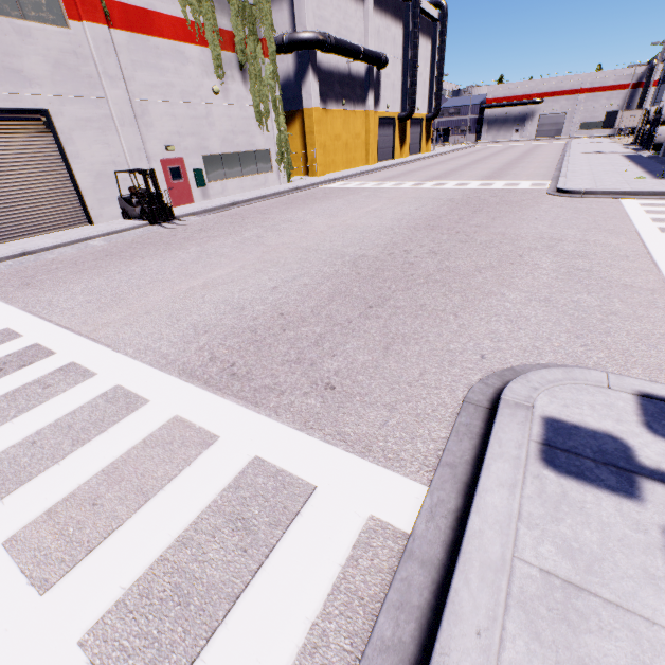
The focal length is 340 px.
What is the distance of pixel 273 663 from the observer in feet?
7.49

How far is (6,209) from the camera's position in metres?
13.2

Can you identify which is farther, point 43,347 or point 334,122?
point 334,122

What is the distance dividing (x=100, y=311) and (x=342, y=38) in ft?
107

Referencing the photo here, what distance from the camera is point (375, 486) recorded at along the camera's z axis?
11.1ft

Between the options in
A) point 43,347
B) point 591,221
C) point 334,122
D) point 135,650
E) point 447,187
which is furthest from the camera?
point 334,122

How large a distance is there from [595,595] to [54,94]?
20324 mm

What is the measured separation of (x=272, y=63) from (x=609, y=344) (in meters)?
25.5

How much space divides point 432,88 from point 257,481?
57.7 meters

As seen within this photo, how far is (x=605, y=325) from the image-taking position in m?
5.70

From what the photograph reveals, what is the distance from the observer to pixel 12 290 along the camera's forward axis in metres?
9.17

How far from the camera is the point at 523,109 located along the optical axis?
74814mm

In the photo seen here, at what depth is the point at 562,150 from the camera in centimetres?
3960

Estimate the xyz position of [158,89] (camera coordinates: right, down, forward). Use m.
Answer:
(-8.59, -11.98, 16.65)

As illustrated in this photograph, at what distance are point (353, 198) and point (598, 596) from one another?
760 inches

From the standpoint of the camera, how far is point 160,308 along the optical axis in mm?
7493

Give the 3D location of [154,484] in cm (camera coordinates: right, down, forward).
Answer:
(-187, 159, 356)

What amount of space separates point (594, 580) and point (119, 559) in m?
3.69

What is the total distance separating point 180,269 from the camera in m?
9.84

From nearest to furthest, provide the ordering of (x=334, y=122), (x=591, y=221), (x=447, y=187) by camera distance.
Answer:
(x=591, y=221) < (x=447, y=187) < (x=334, y=122)

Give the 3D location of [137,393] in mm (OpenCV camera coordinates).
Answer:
(-2827, 881, 4917)

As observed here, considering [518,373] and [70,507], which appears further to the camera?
[518,373]

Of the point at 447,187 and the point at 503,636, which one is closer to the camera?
the point at 503,636
